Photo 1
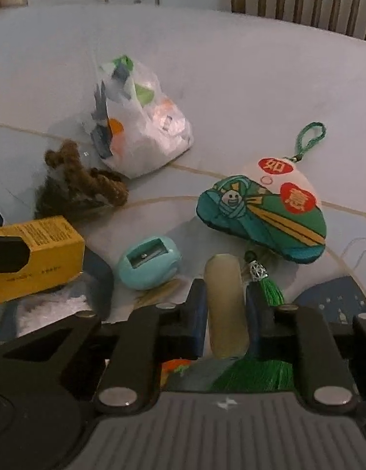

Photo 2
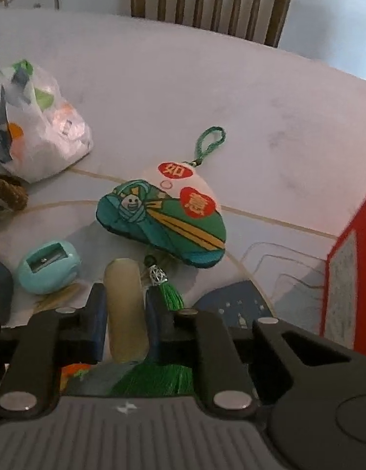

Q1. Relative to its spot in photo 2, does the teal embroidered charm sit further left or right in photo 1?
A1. right

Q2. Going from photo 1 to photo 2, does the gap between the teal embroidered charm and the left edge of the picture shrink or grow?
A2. shrink

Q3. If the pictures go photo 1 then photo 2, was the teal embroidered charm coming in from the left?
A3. no

